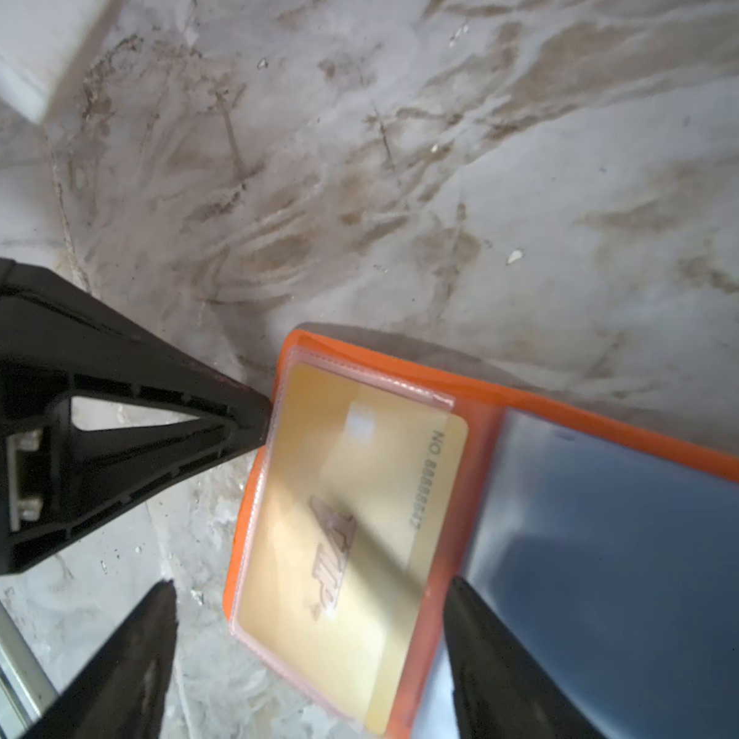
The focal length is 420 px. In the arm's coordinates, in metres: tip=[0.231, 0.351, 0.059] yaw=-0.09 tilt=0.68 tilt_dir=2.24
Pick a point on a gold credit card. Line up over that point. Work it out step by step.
Gold credit card: pixel (365, 452)
Spot straight below the gripper: (351, 557)
Offset right in the image: about 0.005 m
Offset up in the image: about 0.028 m
Image right, in the arm's axes = (cos(yaw), sin(yaw)) = (cos(-0.09), sin(-0.09)) = (0.996, -0.090)
Image up, in the arm's axes = (-sin(yaw), cos(yaw)) = (0.090, 0.996)
Move = offset right * image right + offset up * image up = 0.005 * (0.996, -0.090) + 0.028 * (0.090, 0.996) = (0.007, 0.027) m
New position = tip + move = (0.231, 0.351) + (0.007, 0.027) = (0.238, 0.378) m
Distance to move = sqrt(0.007^2 + 0.027^2) = 0.028 m
Already lined up (within 0.02 m)? 0.028 >= 0.02, so no
